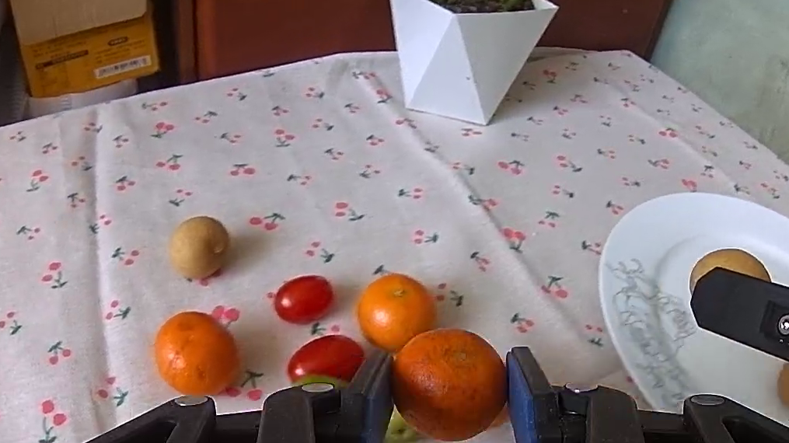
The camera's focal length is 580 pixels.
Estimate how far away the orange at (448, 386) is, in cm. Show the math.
Real size ≈ 2.8 cm
Edges: (448, 329), (448, 441)
Size in pixels = 441 - 329 = 112 px
Depth = focal length · real size / size in pixels = 580 · 2.8 / 112 = 14.5 cm
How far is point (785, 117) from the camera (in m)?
0.463
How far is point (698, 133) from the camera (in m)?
0.438
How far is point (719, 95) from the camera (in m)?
0.522
